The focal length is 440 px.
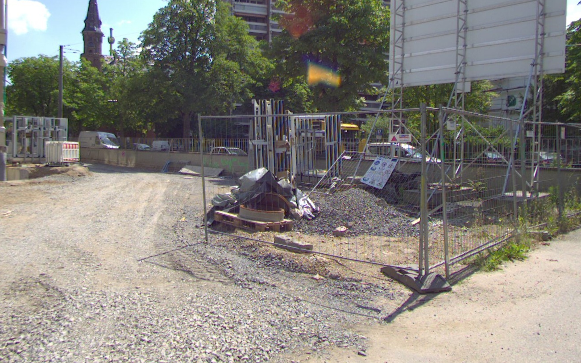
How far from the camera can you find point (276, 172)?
32.9ft

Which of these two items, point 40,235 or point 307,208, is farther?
point 307,208

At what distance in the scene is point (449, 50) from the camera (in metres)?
13.9

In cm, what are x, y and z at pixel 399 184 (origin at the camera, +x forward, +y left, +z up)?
(1267, -298, -7)

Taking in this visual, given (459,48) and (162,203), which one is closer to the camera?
(162,203)

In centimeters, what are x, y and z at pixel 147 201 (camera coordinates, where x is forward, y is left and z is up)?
(1174, 389, -52)

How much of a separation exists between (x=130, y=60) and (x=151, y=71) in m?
11.2

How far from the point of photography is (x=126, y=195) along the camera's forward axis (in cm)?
1278

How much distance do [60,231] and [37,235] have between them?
448 mm

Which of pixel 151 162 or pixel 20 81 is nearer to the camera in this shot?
pixel 151 162

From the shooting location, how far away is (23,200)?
10836mm

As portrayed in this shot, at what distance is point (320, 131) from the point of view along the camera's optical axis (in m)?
15.7

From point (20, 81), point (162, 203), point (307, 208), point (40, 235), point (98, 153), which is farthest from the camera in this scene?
point (20, 81)

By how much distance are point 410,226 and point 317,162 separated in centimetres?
751

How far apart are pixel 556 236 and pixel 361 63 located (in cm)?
1633

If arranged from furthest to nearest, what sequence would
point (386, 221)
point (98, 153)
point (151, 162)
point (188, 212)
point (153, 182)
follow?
point (98, 153) > point (151, 162) > point (153, 182) > point (188, 212) > point (386, 221)

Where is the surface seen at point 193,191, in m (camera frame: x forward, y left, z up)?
(14.59, 3.24, -0.32)

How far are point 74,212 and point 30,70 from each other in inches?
1915

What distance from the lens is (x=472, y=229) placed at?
27.6ft

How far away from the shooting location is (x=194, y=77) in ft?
96.7

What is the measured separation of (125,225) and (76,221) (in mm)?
1100

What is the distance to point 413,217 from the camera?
10.0 meters

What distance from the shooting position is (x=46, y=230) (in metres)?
7.58
